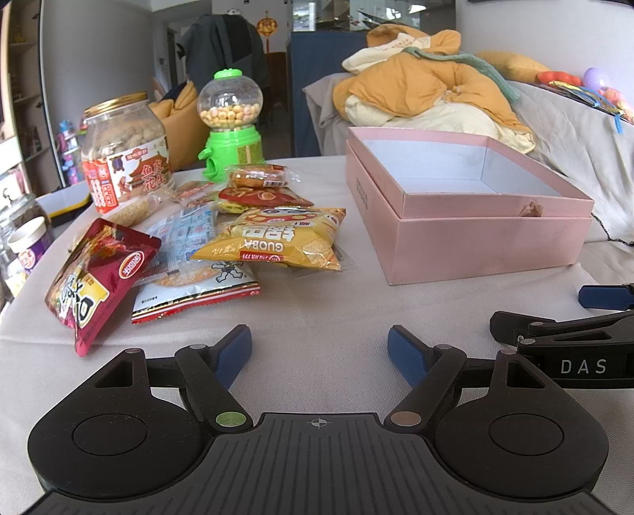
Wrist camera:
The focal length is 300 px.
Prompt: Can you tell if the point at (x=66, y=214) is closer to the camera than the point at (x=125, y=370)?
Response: no

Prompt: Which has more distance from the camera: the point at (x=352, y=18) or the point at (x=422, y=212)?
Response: the point at (x=352, y=18)

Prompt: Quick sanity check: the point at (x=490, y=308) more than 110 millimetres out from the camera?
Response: yes

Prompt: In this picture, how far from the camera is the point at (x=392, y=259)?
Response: 189 millimetres

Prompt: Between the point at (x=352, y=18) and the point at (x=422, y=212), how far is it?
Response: 1744 millimetres

